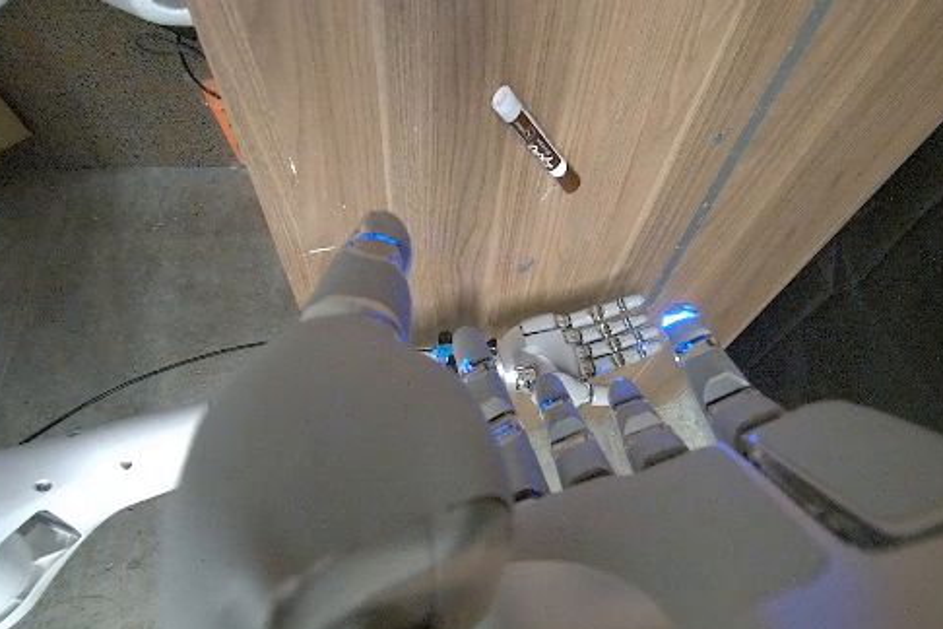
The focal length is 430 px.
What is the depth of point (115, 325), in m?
0.955
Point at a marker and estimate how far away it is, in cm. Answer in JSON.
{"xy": [507, 105], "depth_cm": 34.5}
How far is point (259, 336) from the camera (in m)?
1.000
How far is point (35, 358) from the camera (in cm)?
88.9
